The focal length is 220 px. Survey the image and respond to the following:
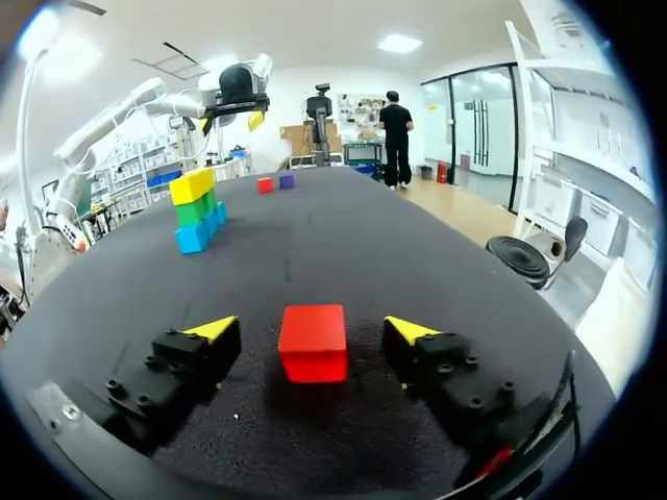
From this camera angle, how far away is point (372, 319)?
0.134 meters

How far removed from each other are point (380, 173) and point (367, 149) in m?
0.585

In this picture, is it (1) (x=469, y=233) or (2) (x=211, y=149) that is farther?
(2) (x=211, y=149)

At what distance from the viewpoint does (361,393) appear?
8.9cm

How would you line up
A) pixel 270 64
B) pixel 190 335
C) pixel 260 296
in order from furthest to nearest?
pixel 270 64 → pixel 260 296 → pixel 190 335

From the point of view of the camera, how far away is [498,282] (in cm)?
14.4

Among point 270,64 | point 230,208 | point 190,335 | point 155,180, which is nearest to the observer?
point 190,335

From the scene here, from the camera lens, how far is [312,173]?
679 millimetres

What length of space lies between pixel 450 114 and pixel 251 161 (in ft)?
13.857

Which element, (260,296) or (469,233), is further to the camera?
(469,233)

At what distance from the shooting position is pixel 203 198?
25.8cm

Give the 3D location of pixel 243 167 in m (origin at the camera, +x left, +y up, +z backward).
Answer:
(1.334, 1.332, -3.567)

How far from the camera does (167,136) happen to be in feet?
11.086

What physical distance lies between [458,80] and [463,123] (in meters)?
0.906

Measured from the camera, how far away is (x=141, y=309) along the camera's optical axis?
0.142m

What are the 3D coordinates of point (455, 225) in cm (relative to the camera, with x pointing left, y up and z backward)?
(-148.9, 18.8, -206.7)

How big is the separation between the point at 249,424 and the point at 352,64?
520.6 cm

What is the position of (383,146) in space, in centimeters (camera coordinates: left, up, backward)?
(-136.0, 205.8, -424.9)

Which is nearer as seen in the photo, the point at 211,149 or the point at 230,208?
the point at 230,208

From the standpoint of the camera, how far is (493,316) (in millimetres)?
114

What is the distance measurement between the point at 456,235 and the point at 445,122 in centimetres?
479.5

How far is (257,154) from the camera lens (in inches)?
164.03

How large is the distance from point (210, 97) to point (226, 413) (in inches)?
25.84
